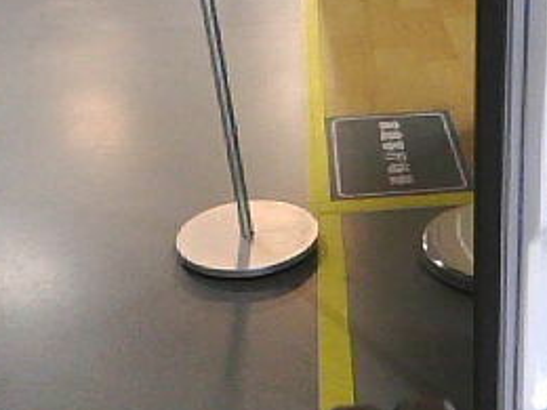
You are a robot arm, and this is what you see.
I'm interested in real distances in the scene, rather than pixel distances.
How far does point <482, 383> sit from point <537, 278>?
approximately 0.17 metres

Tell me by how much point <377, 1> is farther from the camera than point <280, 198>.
approximately 1.19 metres

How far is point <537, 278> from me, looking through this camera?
approximately 1.26 metres

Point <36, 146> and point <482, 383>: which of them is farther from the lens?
point <36, 146>

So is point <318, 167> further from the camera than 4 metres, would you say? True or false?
false

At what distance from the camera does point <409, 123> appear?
approximately 2.47 metres

